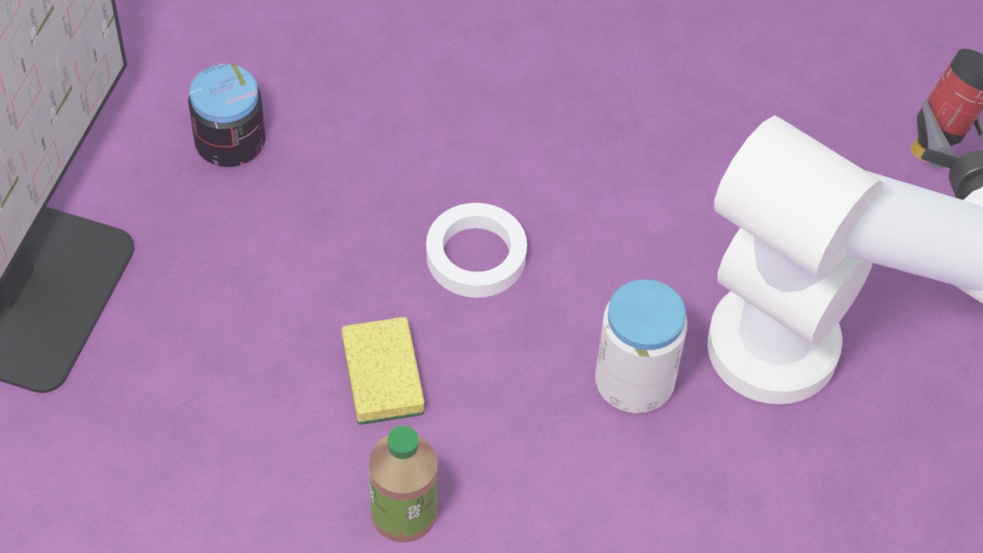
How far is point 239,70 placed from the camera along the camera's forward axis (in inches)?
87.31

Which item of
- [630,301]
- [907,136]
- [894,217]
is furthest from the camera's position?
[907,136]

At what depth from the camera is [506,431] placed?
2.08 metres

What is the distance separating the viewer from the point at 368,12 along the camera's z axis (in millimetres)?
2398

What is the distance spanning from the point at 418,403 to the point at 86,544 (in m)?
0.37

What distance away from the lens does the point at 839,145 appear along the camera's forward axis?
2.31 m

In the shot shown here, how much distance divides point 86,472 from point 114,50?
47.4 cm

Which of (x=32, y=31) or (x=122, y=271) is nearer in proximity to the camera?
(x=32, y=31)

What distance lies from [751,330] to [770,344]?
2.5cm

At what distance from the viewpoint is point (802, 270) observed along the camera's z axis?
6.280ft

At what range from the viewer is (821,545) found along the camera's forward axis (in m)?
2.02

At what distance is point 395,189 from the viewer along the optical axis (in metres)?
2.25

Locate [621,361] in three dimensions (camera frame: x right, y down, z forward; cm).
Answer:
(13.3, 8.7, 201.9)

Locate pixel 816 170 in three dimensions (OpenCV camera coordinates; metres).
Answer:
(0.298, -0.098, 1.808)

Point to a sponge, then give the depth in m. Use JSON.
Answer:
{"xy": [383, 370], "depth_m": 2.087}

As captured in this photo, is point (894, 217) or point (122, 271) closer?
point (894, 217)

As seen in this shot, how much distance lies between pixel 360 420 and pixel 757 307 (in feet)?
1.41

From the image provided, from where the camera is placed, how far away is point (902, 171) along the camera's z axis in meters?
2.29
